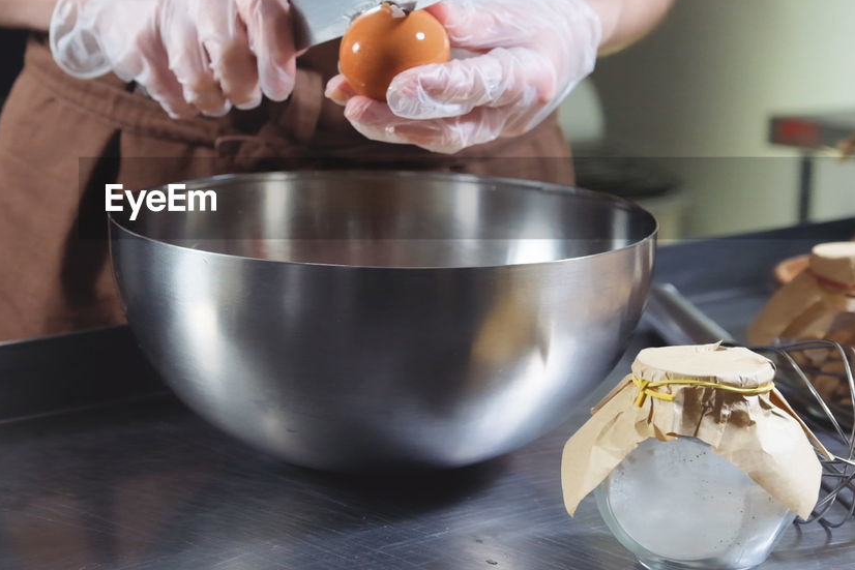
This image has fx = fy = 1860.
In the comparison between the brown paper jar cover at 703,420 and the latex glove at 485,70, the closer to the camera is the brown paper jar cover.
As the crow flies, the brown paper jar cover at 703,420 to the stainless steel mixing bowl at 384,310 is 13.3 cm.
